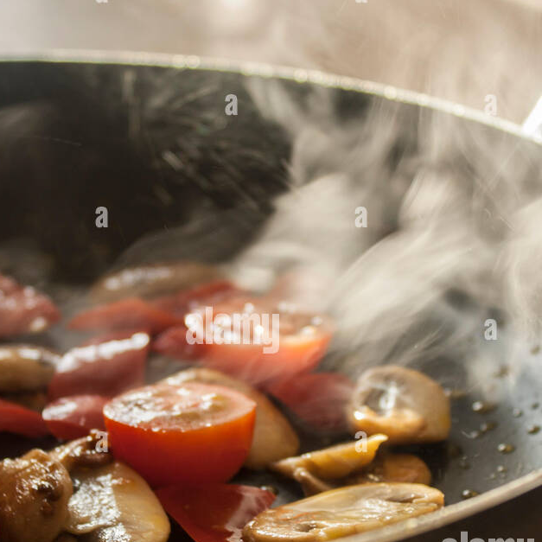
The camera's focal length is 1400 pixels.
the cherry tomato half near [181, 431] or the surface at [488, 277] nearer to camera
Looking at the cherry tomato half near [181, 431] and the surface at [488, 277], what sits nearer the lens is the cherry tomato half near [181, 431].
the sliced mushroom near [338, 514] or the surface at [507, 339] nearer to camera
Looking at the sliced mushroom near [338, 514] and the surface at [507, 339], what sits nearer the lens is the sliced mushroom near [338, 514].
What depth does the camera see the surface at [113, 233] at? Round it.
Along the camera's viewing axis, the surface at [113, 233] is 40 cm out.
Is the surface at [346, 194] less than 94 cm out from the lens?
yes
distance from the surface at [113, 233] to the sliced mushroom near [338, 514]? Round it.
The straight-line distance between the surface at [113, 233] and the sliced mushroom near [338, 514] is 16 cm.
